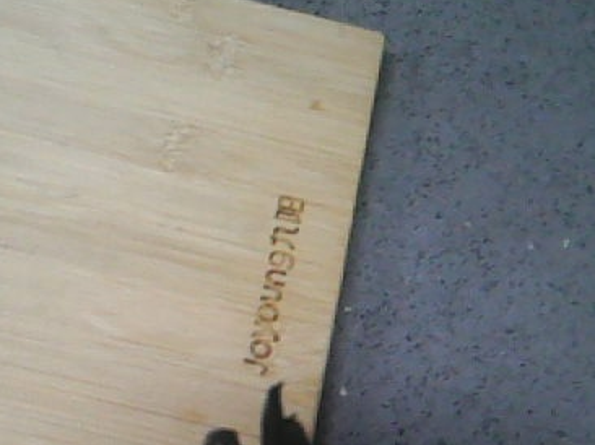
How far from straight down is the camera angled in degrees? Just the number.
26
